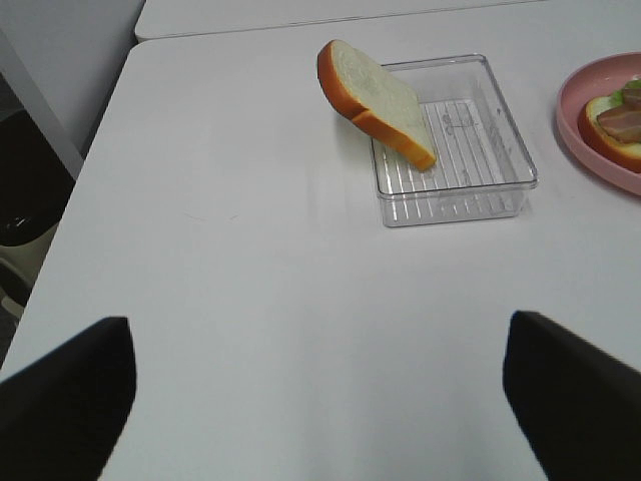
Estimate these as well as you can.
[request] Estimate how far from the lens the spot at pixel column 568, row 389 is.
[reply] 4 inches
[request] Does the spot at pixel column 484, row 30 sit beyond the 10 inches mark from the camera? Return a boolean.
[reply] true
[request] Determine whether the spot at pixel column 351, row 348 is positioned farther from the camera than the spot at pixel column 26, row 454. Return a boolean.
[reply] true
[request] Along the viewing direction, how far away is the spot at pixel column 44, row 228?
[reply] 32 inches
